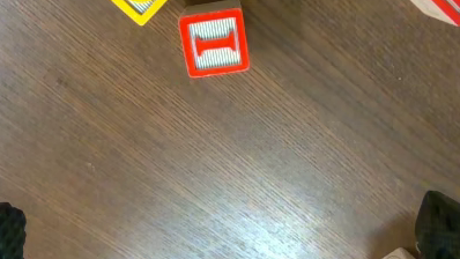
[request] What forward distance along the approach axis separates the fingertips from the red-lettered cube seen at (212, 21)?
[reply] 9.7 centimetres
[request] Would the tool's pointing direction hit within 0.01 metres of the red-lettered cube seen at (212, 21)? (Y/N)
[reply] N
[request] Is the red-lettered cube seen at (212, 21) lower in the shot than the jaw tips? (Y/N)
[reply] N
